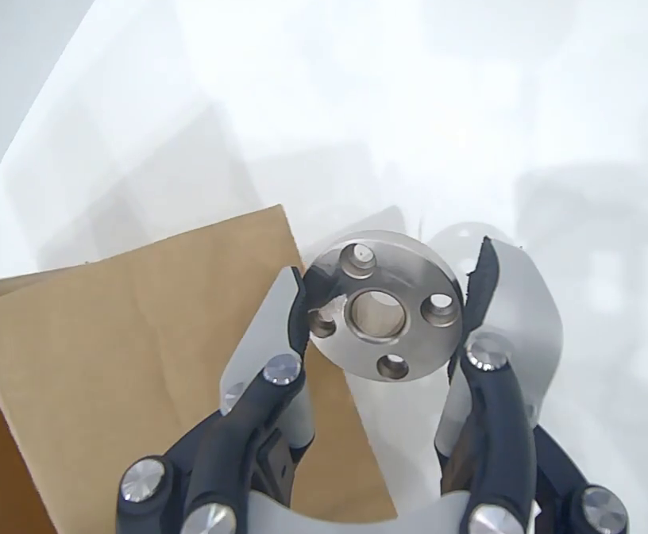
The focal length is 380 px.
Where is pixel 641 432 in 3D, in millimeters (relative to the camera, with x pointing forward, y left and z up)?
(169, -161, -85)

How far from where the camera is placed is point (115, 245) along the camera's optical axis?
35.9 centimetres

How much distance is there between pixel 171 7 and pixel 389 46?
170 mm

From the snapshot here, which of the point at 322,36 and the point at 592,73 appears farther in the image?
the point at 322,36

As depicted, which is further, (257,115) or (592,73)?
(257,115)

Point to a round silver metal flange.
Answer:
(418, 341)

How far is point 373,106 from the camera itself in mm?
212

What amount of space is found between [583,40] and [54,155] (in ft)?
1.43

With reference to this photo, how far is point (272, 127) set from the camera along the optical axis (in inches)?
9.81

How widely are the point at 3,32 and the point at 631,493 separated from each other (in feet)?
7.82

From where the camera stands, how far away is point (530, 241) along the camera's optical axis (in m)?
0.18

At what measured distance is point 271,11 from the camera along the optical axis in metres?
0.23

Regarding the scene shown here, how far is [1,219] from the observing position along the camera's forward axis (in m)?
0.46

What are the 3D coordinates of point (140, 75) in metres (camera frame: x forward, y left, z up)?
(0.301, 0.142, 0.146)

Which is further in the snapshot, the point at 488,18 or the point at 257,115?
the point at 257,115

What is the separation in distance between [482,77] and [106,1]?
0.30 meters

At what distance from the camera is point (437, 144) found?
0.20 meters

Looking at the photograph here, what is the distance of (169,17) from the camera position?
27.4cm
